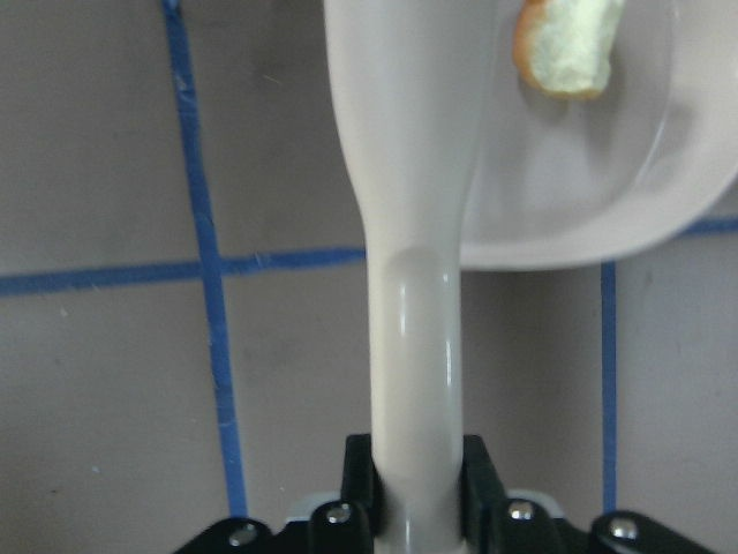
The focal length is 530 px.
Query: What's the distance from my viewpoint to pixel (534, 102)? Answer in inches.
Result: 12.4 inches
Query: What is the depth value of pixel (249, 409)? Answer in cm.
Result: 30.4 centimetres
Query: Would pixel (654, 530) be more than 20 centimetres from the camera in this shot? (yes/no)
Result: no
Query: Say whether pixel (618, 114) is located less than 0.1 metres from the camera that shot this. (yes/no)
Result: no
